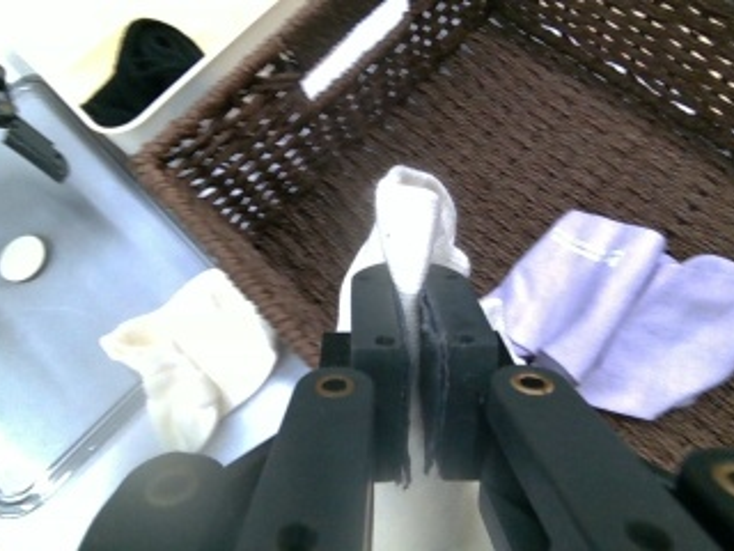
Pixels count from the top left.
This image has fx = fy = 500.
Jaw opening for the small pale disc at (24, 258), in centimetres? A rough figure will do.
3 centimetres, roughly.
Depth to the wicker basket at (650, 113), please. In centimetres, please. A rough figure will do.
32 centimetres from the camera.
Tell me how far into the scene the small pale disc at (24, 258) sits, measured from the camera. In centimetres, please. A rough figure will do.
Somewhere near 35 centimetres.
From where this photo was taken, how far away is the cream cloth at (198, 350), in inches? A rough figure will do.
The depth is 12 inches.
